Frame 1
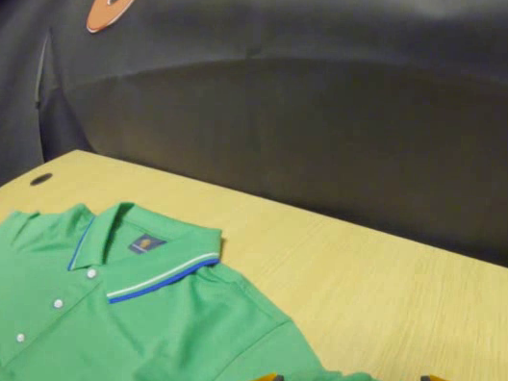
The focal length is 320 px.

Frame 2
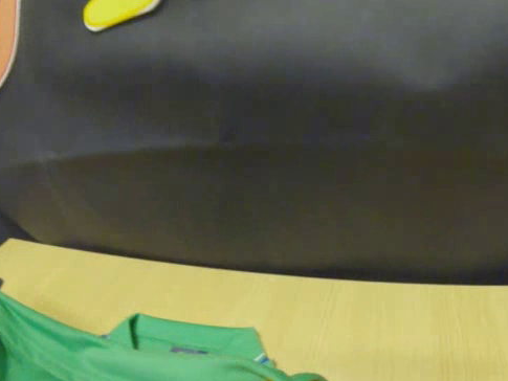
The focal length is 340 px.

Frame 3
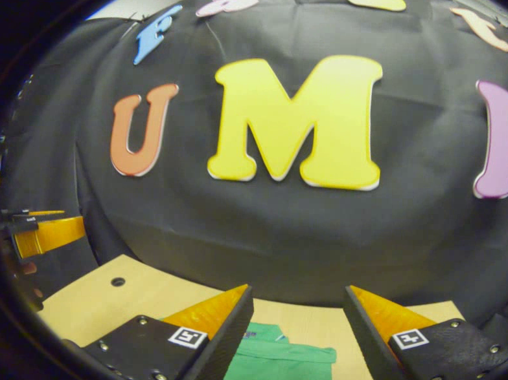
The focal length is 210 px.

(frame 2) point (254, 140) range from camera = 0.307 m
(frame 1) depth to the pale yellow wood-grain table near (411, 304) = 0.187 m
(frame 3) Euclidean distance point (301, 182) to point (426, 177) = 0.242 m
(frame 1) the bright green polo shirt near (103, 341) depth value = 0.178 m
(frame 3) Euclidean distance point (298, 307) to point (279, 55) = 0.677 m
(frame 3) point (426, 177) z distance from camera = 0.281 m
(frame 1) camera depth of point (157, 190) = 0.423 m
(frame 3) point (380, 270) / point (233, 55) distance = 0.657 m
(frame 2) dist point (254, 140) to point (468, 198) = 0.208 m
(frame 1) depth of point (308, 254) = 0.261 m
